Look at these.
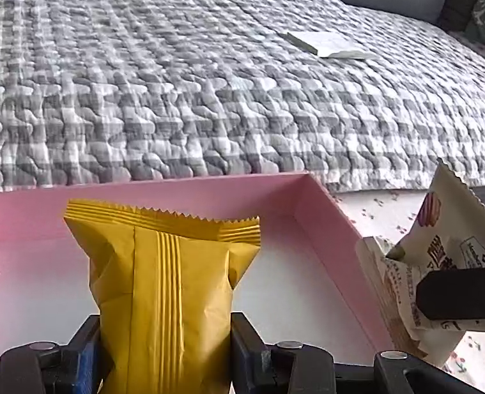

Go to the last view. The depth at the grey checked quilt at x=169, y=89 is 42 cm.
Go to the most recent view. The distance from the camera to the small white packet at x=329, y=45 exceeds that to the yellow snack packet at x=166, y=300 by 44 cm.
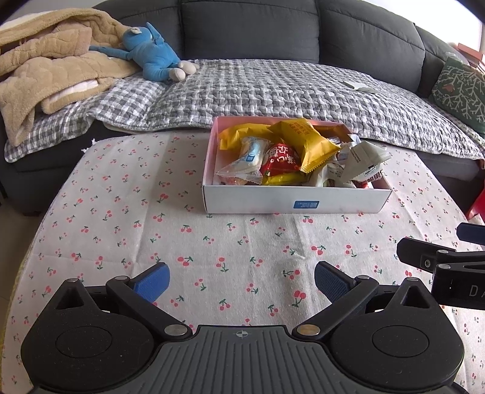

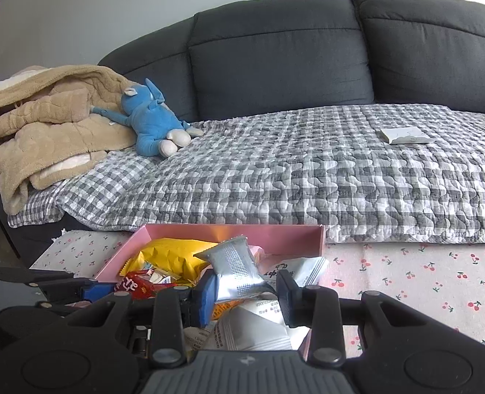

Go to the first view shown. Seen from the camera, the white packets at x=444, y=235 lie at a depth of 18 cm.
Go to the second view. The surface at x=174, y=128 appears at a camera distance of 44 cm.
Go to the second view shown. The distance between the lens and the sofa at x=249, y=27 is 66 cm.
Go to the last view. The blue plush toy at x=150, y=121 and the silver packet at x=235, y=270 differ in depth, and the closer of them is the silver packet.
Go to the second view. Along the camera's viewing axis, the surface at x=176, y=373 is 4 cm out.
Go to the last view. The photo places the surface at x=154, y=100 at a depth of 73 cm.
